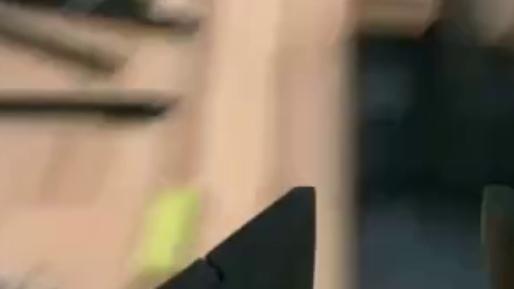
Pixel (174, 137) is 0.0 cm above the table.
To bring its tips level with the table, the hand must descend 16.6 cm.
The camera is 26.4 cm above the table.
